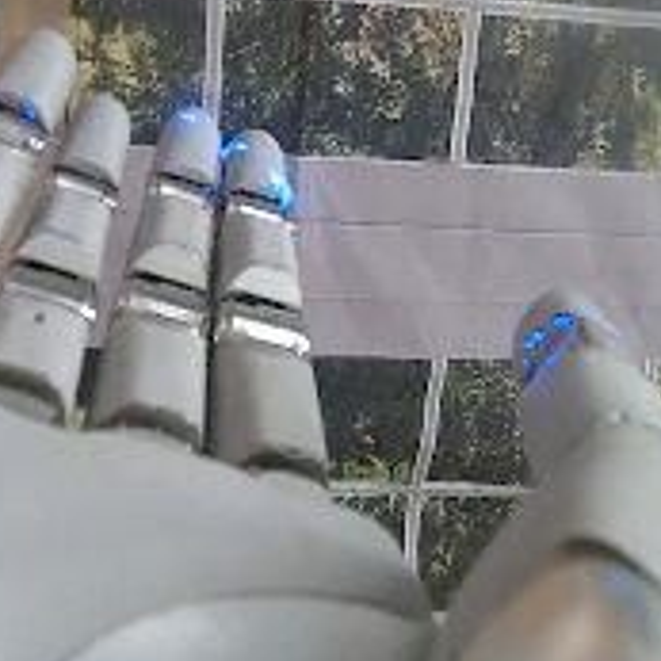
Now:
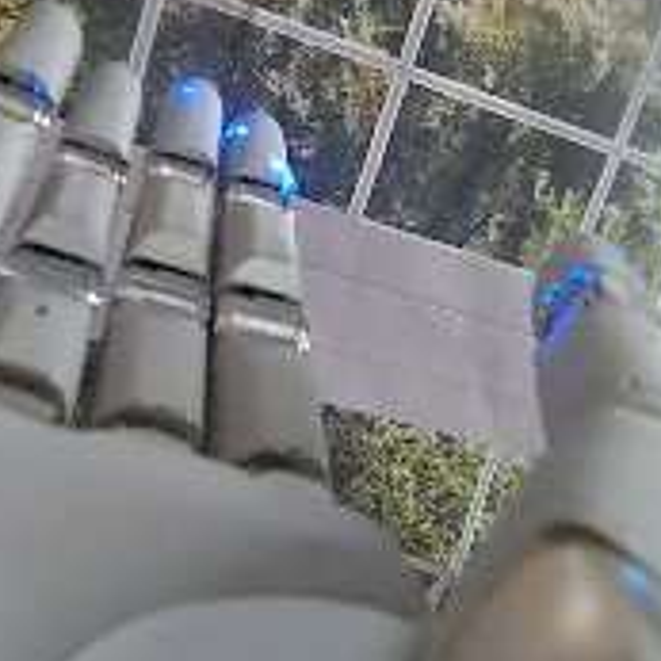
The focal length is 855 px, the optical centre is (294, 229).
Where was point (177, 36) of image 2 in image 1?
[244, 33]
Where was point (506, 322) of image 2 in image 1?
[632, 232]
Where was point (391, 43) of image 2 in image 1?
out of view
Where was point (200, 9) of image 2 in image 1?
[261, 0]
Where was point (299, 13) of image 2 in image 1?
out of view
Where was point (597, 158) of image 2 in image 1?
out of view
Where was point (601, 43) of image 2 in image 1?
out of view
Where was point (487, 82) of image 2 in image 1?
out of view
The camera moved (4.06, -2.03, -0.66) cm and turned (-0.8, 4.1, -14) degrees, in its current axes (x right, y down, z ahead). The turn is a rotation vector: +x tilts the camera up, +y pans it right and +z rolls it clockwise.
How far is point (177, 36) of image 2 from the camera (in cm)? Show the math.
Same point in image 1: (244, 33)
Lens distortion: small, but non-square pixels can throw off triangulation
Depth ≈ 63.6 cm
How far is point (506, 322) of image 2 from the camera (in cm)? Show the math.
Same point in image 1: (632, 232)
Lens distortion: small, but non-square pixels can throw off triangulation
Depth ≈ 73.5 cm
